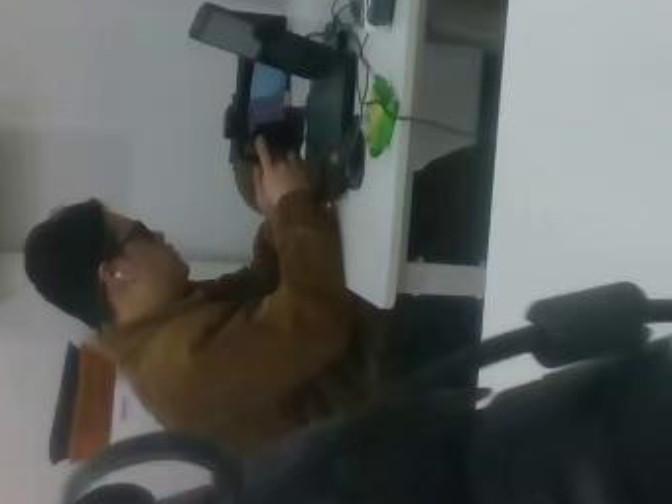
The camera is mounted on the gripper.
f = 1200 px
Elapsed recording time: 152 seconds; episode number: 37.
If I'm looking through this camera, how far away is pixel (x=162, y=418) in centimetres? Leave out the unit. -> 221
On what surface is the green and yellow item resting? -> The green and yellow item is resting on a white table.
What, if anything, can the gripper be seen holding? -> Nothing that can be seen
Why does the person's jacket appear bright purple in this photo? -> The person's jacket is brown, not bright purple.
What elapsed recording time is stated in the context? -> The stated elapsed recording time is 152 seconds.
